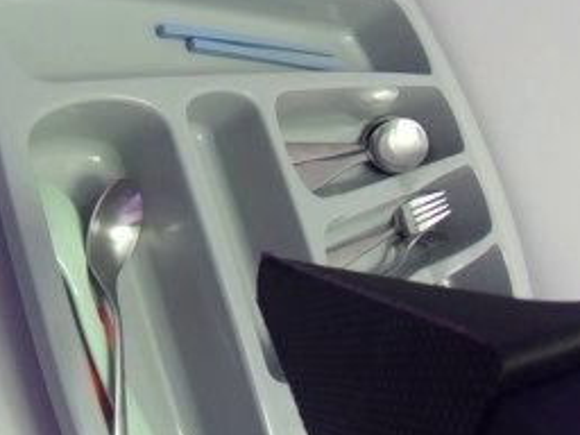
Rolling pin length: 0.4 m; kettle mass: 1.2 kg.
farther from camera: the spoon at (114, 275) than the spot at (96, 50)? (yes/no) No
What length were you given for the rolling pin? 0.4 m
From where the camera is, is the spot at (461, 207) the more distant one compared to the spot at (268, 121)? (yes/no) Yes
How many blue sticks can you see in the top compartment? Two blue sticks.
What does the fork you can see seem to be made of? The fork seems to be made of shiny metal, probably stainless steel.
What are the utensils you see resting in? They are resting in a light grey cutlery tray divided into compartments.
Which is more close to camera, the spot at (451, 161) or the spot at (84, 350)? The spot at (84, 350)
